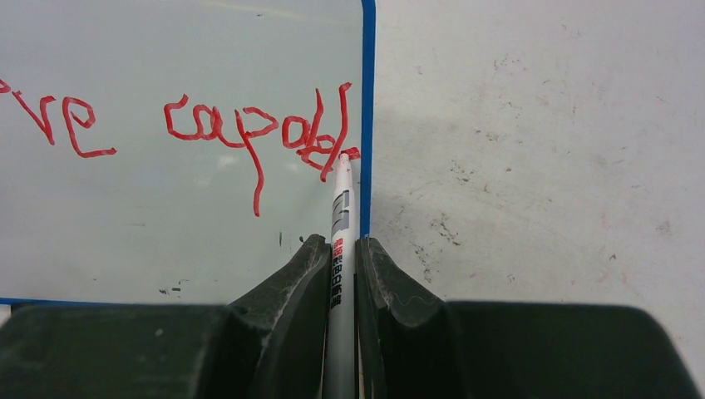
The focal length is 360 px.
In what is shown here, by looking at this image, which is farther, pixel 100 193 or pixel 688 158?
pixel 688 158

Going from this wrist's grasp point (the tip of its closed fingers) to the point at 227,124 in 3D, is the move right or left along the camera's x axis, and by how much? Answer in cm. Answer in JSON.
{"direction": "left", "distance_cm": 6.2}

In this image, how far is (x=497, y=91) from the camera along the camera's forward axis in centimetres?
35.6

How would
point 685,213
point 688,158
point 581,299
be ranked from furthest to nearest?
1. point 688,158
2. point 685,213
3. point 581,299

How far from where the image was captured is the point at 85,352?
0.029 metres

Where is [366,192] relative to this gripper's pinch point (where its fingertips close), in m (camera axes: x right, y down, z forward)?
(0.013, -0.022, 0.067)

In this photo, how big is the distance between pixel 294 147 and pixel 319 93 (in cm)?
3.3

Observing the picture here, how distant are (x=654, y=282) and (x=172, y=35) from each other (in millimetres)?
367

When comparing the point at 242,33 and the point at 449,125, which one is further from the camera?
the point at 449,125

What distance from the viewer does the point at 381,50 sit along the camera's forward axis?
1.257 ft

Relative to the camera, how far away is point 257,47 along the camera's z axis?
172 millimetres

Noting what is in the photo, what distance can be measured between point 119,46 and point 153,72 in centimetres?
1.9

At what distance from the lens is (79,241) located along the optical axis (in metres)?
0.233

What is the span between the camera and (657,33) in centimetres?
38.2

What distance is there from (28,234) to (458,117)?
348 mm

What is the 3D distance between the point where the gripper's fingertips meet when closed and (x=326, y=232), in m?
0.070

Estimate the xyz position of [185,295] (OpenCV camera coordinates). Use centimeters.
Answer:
(-11.4, 6.7, 24.9)

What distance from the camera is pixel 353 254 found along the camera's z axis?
0.131 metres

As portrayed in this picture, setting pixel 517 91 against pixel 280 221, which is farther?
pixel 517 91

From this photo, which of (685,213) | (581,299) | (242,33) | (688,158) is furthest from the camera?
(688,158)

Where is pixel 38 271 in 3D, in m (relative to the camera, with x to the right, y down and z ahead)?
(-0.217, 0.050, 0.248)

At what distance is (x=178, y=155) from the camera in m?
0.202

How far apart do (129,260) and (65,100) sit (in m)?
0.105

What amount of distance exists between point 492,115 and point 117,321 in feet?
1.187

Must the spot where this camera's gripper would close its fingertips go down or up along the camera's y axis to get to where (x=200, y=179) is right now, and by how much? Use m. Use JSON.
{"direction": "up", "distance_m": 0.029}

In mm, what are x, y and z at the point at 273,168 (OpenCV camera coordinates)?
(-43, -17, 203)

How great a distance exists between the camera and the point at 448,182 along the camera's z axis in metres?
0.317
